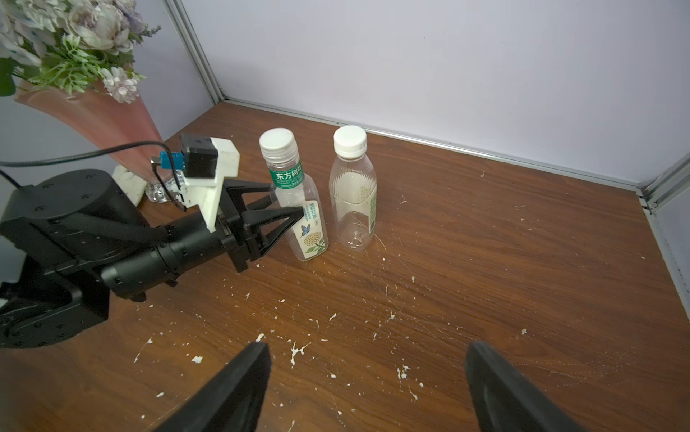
Wrist camera up/down from the tool axis toward the white cap near (350, 135): up
lens-to-plain bottle near (353, 174) distance: 12 inches
